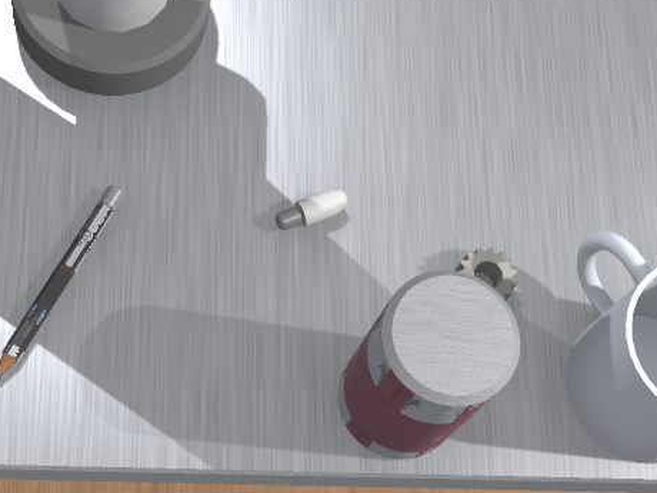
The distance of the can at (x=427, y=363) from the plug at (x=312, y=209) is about 16.3 cm.
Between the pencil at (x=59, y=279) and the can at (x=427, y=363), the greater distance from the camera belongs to the pencil.
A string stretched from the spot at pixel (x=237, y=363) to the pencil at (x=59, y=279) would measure 10.6 cm.
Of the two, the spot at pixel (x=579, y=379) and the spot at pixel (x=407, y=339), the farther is the spot at pixel (x=579, y=379).
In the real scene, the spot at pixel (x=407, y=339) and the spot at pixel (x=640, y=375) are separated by 12.6 cm, point to point.
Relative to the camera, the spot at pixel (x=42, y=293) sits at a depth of 74.6 cm.
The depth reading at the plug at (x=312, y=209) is 78.4 cm.
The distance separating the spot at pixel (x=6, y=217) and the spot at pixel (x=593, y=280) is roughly 32.3 cm.
